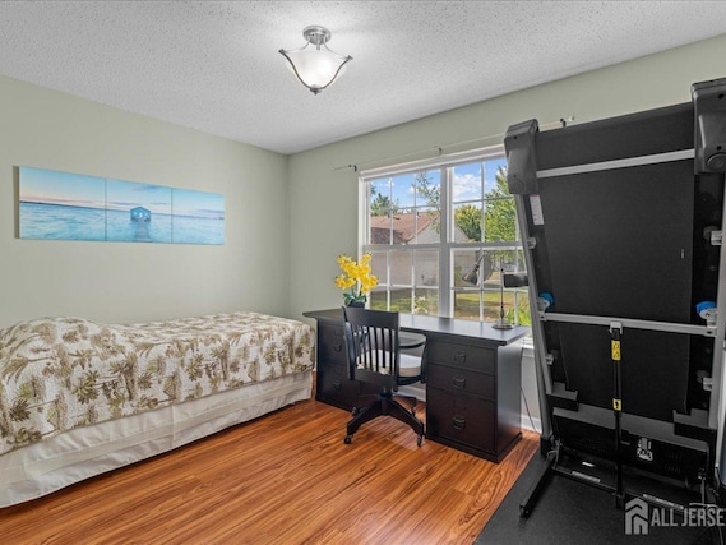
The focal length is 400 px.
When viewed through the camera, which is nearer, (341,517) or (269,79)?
(341,517)

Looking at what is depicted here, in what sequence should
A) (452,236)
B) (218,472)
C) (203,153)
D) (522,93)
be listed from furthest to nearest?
(203,153) > (452,236) > (522,93) > (218,472)

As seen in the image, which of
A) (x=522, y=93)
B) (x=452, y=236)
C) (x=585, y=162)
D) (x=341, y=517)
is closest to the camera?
(x=585, y=162)

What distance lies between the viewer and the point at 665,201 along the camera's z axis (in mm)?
1370

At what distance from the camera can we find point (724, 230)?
49.9 inches

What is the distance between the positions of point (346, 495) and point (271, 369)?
1.26 metres

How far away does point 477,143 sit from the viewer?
2964mm

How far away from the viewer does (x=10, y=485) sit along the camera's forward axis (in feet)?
6.41

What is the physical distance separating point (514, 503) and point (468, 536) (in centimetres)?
26

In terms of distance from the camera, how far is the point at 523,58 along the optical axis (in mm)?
2338

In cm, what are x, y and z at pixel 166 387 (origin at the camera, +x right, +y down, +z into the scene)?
(-123, 72, 252)

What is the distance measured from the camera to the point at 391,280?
368 cm

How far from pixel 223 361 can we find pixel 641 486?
248cm

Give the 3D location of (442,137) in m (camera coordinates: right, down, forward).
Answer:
(0.65, -1.10, 3.20)

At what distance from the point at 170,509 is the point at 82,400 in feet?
2.56

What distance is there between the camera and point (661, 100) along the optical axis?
7.39 feet

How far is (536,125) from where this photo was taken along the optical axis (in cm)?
157

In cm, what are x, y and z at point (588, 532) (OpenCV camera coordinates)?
(92, 106, 159)

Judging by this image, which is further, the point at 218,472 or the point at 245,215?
the point at 245,215

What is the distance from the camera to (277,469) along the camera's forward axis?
232 cm

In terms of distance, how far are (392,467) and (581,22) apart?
2.61 metres

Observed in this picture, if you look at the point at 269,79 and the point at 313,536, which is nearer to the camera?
the point at 313,536

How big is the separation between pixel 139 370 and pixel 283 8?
2157 millimetres
